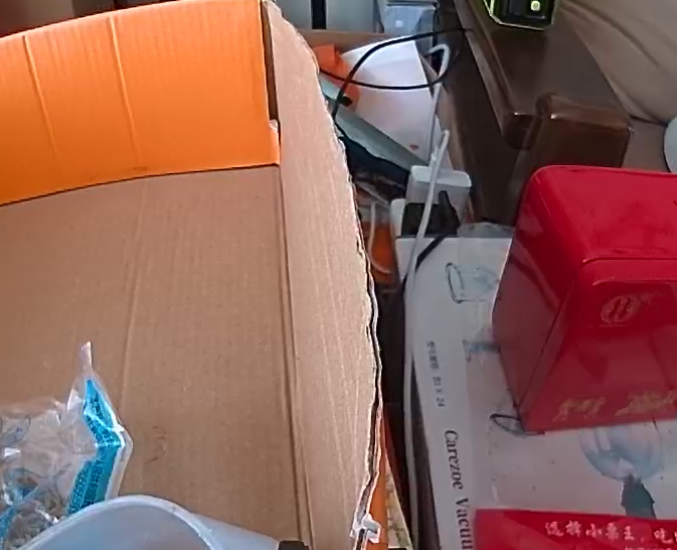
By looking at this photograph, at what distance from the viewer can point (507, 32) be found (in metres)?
0.53

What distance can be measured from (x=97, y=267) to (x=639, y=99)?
716mm

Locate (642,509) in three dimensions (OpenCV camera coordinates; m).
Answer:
(0.157, 0.113, 0.273)

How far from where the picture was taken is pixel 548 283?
26.3 cm

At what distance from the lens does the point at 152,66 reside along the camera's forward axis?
0.912 feet

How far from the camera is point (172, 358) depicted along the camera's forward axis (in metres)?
0.23

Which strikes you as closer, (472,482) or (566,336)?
(566,336)

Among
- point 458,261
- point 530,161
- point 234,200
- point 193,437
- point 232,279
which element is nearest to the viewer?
point 193,437

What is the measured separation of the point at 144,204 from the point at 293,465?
165 millimetres

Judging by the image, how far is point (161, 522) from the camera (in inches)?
4.85

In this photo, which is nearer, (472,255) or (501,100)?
(472,255)

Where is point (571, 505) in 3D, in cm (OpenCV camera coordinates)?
(11.6, 10.9, 27.5)

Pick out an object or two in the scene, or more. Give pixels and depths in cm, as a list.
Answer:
- red tin (674, 295): 23.7 cm

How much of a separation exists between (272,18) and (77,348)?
0.16 m

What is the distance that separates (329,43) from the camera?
782 mm

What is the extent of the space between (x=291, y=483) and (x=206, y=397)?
4.8 cm

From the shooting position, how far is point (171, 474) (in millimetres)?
194

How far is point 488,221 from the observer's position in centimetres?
51.1
